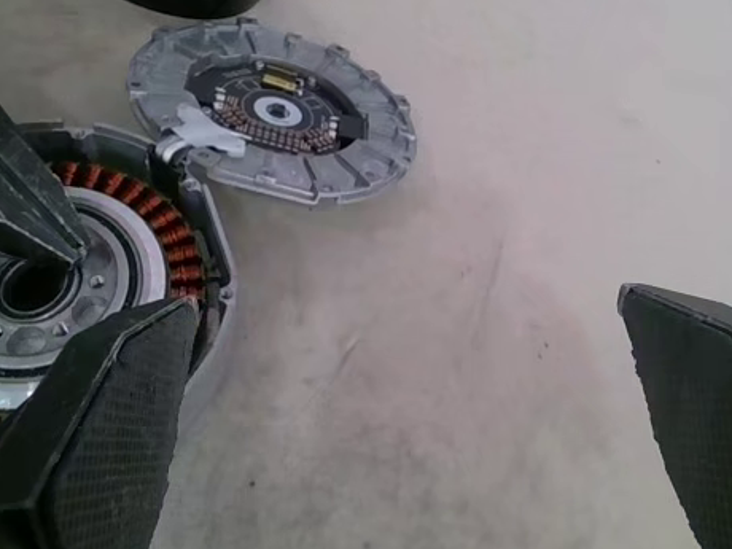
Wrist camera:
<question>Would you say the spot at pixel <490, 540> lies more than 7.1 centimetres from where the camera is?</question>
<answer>Yep.</answer>
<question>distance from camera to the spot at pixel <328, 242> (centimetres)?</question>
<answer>16.6 centimetres.</answer>
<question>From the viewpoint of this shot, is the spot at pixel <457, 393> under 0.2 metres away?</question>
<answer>Yep.</answer>
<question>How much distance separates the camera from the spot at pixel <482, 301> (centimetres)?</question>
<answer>16.5 centimetres.</answer>
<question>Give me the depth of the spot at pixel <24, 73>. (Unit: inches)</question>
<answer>6.8 inches.</answer>
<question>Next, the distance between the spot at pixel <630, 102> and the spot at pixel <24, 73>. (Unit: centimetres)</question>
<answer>19.9 centimetres.</answer>
